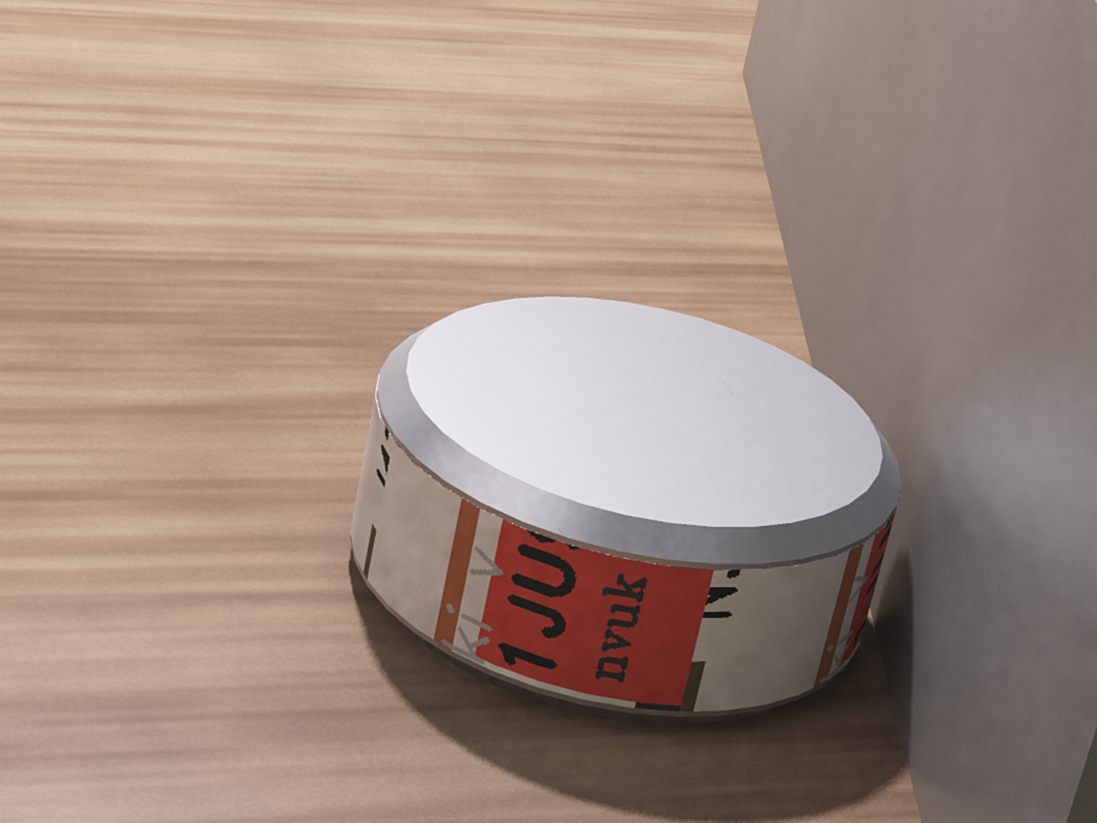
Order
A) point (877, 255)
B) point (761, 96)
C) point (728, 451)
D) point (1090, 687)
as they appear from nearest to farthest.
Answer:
1. point (1090, 687)
2. point (728, 451)
3. point (877, 255)
4. point (761, 96)

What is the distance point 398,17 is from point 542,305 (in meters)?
0.235

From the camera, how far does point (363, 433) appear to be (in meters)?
0.532

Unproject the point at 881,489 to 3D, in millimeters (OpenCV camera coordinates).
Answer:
(52, 12, 474)

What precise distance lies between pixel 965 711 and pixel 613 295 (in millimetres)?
186

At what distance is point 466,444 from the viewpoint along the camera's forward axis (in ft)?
1.502

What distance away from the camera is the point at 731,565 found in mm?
449

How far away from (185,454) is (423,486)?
0.224 feet

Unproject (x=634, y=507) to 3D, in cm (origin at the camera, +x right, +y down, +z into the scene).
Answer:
(1.3, 1.4, 45.0)

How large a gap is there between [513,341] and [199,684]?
82 mm

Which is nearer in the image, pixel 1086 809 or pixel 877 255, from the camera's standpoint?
pixel 1086 809

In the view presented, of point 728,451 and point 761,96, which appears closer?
point 728,451

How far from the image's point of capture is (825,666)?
473mm

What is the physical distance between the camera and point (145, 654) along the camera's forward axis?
1.492 feet

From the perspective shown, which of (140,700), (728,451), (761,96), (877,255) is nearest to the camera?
(140,700)

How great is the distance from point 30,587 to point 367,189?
0.185m

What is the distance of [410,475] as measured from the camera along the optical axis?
1.514 ft

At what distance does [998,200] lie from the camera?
0.466 meters

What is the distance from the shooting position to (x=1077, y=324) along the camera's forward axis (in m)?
0.412

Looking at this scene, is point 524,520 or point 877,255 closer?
point 524,520

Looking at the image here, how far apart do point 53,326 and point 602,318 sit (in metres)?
0.105

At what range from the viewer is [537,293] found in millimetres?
599

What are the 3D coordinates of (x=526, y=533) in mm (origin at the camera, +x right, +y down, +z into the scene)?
(-3, 18, 449)
